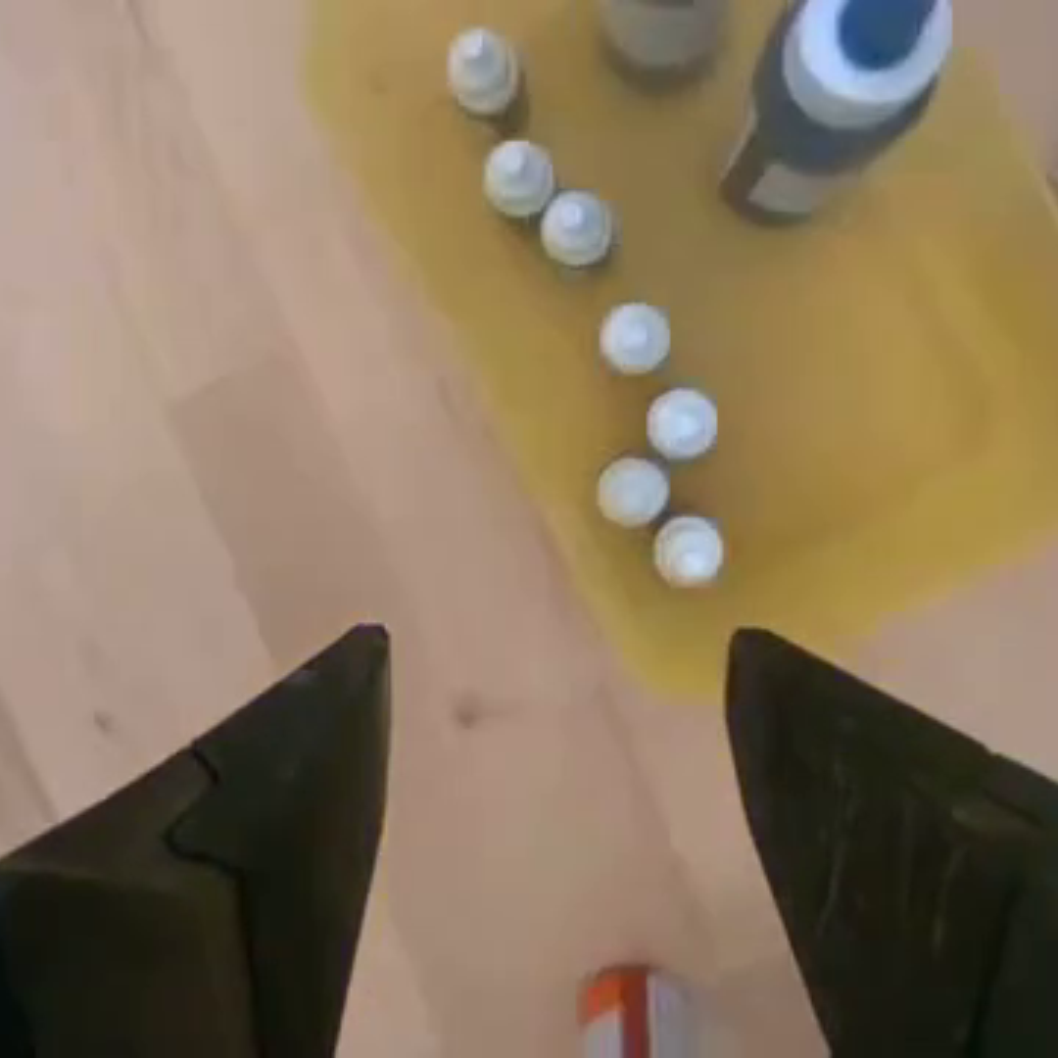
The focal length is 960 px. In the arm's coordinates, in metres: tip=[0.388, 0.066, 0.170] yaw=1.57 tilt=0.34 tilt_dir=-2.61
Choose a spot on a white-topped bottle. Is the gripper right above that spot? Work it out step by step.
White-topped bottle: pixel (486, 63)
Going straight down, the gripper lands at: (630, 549)
Offset right in the image ≈ -0.035 m
Offset up in the image ≈ 0.125 m
Image right, in the arm's axes = (cos(yaw), sin(yaw)) = (cos(1.57), sin(1.57)) = (0.001, 1.000)
Image up, in the arm's axes = (-sin(yaw), cos(yaw)) = (-1.000, 0.001)
Move = offset right · image right + offset up · image up = -0.035 · (0.001, 1.000) + 0.125 · (-1.000, 0.001) = (-0.125, -0.035) m
New position = tip + move = (0.388, 0.066) + (-0.125, -0.035) = (0.263, 0.031) m
Length of the move = √((-0.125)² + (-0.035)²) = 0.130 m
Lined up (within 0.02 m)? 0.130 ≥ 0.02, so no
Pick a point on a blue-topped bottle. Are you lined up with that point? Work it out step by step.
Blue-topped bottle: pixel (844, 77)
Going straight down, the gripper lands at: (630, 549)
Offset right in the image ≈ 0.041 m
Offset up in the image ≈ 0.096 m
Image right, in the arm's axes = (cos(yaw), sin(yaw)) = (cos(1.57), sin(1.57)) = (0.001, 1.000)
Image up, in the arm's axes = (-sin(yaw), cos(yaw)) = (-1.000, 0.001)
Move = offset right · image right + offset up · image up = 0.041 · (0.001, 1.000) + 0.096 · (-1.000, 0.001) = (-0.096, 0.041) m
New position = tip + move = (0.388, 0.066) + (-0.096, 0.041) = (0.292, 0.107) m
Length of the move = √((-0.096)² + 0.041²) = 0.104 m
Lined up (within 0.02 m)? 0.104 ≥ 0.02, so no
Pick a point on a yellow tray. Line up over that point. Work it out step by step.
Yellow tray: pixel (903, 348)
Going straight down, the gripper lands at: (630, 549)
Offset right in the image ≈ 0.076 m
Offset up in the image ≈ 0.059 m
Image right, in the arm's axes = (cos(yaw), sin(yaw)) = (cos(1.57), sin(1.57)) = (0.001, 1.000)
Image up, in the arm's axes = (-sin(yaw), cos(yaw)) = (-1.000, 0.001)
Move = offset right · image right + offset up · image up = 0.076 · (0.001, 1.000) + 0.059 · (-1.000, 0.001) = (-0.059, 0.076) m
New position = tip + move = (0.388, 0.066) + (-0.059, 0.076) = (0.329, 0.142) m
Length of the move = √((-0.059)² + 0.076²) = 0.096 m
Lined up before the move (within 0.02 m)? 0.096 ≥ 0.02, so no
